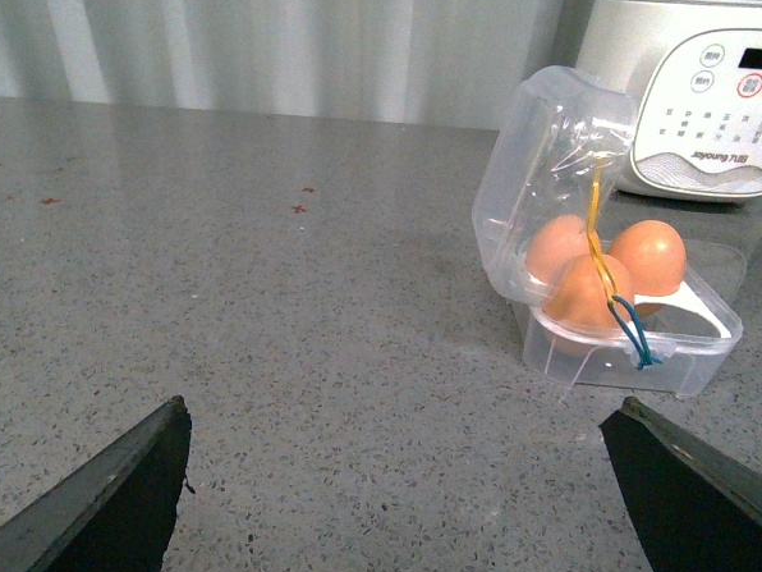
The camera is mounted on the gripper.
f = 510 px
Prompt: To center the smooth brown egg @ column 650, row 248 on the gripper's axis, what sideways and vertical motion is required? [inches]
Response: The sideways and vertical offset from the gripper's axis to the smooth brown egg @ column 650, row 248 is 6.0 inches right and 1.6 inches down.

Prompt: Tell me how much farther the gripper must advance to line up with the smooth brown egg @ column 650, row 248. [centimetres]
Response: Depth-wise, along the approach, the smooth brown egg @ column 650, row 248 lies in front of the fingers by 17.6 centimetres.

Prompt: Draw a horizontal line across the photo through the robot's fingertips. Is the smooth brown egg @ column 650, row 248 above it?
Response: Yes.

